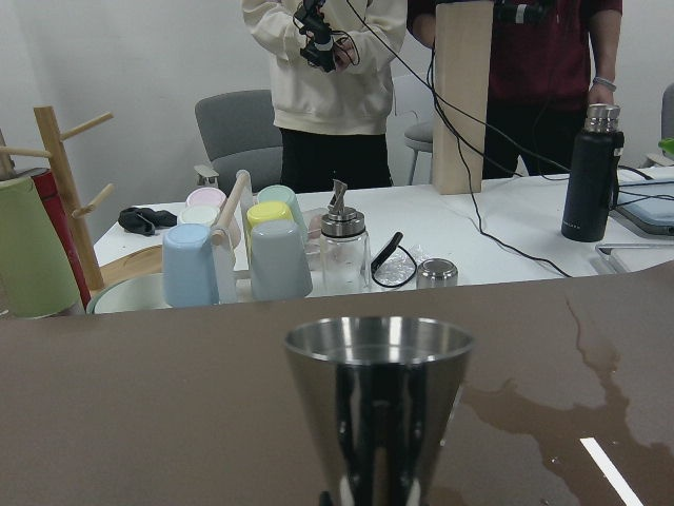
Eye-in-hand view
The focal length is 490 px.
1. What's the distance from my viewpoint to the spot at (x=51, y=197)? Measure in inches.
23.5
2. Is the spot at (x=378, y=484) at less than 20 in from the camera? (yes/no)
Yes
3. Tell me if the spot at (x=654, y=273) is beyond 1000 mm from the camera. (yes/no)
No
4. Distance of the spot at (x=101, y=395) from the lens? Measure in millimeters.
399
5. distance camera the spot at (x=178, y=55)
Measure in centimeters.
210.7
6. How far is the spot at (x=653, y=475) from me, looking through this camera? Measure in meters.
0.302
